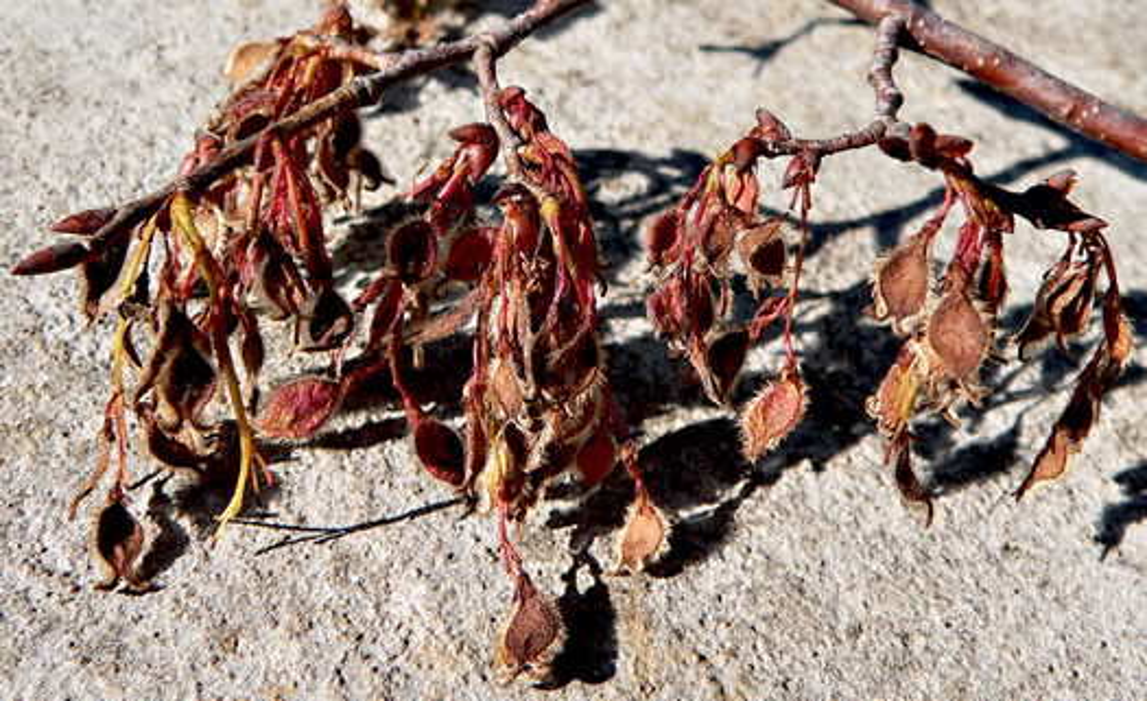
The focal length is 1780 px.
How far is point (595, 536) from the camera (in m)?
0.20
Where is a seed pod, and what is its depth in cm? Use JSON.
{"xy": [529, 634], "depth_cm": 18.2}
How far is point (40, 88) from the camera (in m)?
0.24
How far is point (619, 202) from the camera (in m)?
0.24
